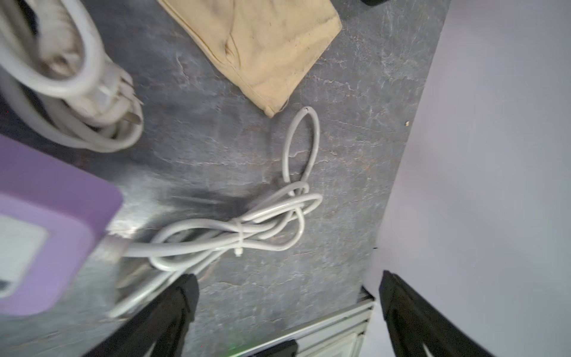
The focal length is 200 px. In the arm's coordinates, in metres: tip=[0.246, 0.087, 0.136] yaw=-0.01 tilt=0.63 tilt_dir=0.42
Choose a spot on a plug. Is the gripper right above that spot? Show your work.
Plug: at (108, 95)
Spot straight below the gripper: (217, 204)
Error right in the image ≈ -0.065 m
Error up in the image ≈ 0.085 m
Image right, in the arm's axes = (cos(yaw), sin(yaw)) = (cos(-0.01), sin(-0.01)) = (1.000, -0.010)
Image up, in the arm's axes = (-sin(yaw), cos(yaw)) = (0.010, 1.000)
Move = error right · image right + error up · image up = -0.065 · (1.000, -0.010) + 0.085 · (0.010, 1.000) = (-0.064, 0.086) m
Target = tip + move = (0.246, 0.087) + (-0.064, 0.086) = (0.182, 0.173) m
Distance to move = √((-0.064)² + 0.086²) = 0.107 m
Lined up (within 0.02 m)? 0.107 ≥ 0.02, so no
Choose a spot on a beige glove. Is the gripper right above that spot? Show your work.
Beige glove: at (263, 46)
Spot straight below the gripper: (217, 204)
Error right in the image ≈ 0.046 m
Error up in the image ≈ 0.136 m
Image right, in the arm's axes = (cos(yaw), sin(yaw)) = (cos(-0.01), sin(-0.01)) = (1.000, -0.010)
Image up, in the arm's axes = (-sin(yaw), cos(yaw)) = (0.010, 1.000)
Move = error right · image right + error up · image up = 0.046 · (1.000, -0.010) + 0.136 · (0.010, 1.000) = (0.047, 0.136) m
Target = tip + move = (0.246, 0.087) + (0.047, 0.136) = (0.293, 0.223) m
Distance to move = √(0.047² + 0.136²) = 0.144 m
Lined up (within 0.02 m)? 0.144 ≥ 0.02, so no
